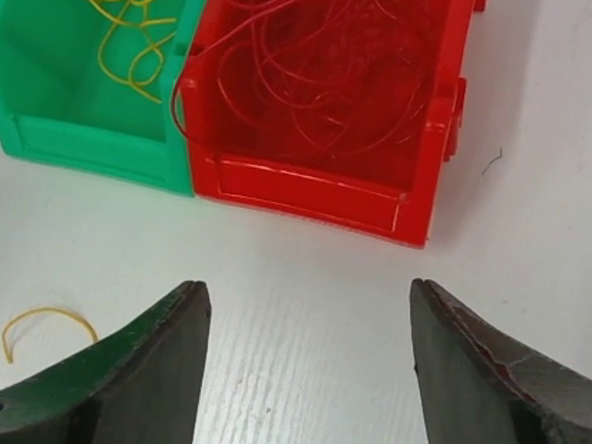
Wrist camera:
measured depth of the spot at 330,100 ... 13 inches
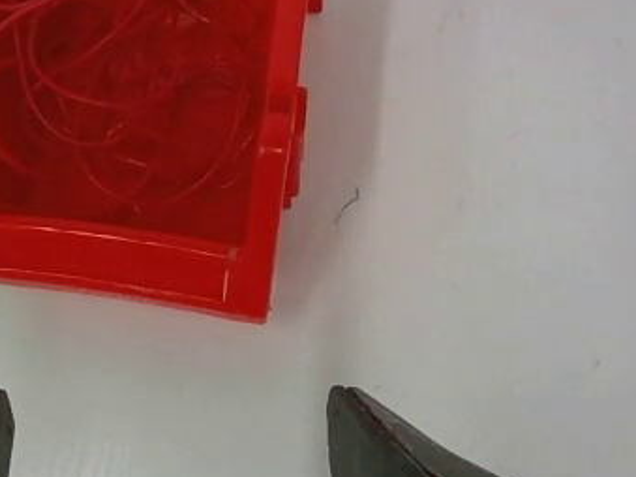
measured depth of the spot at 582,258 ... 13 inches
